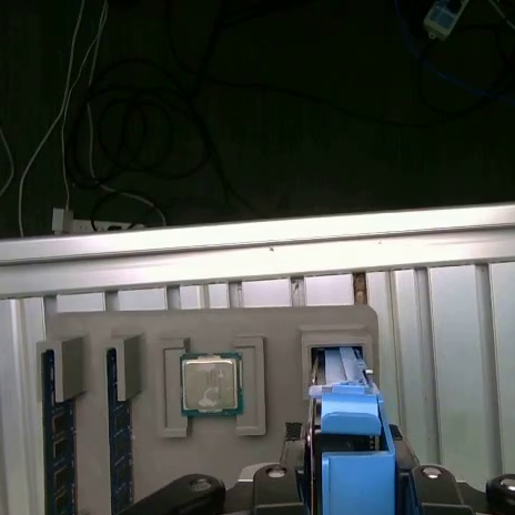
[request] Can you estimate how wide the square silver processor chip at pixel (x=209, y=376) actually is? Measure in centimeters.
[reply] about 3.3 cm
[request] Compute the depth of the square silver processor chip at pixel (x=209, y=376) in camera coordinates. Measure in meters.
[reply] about 0.261 m
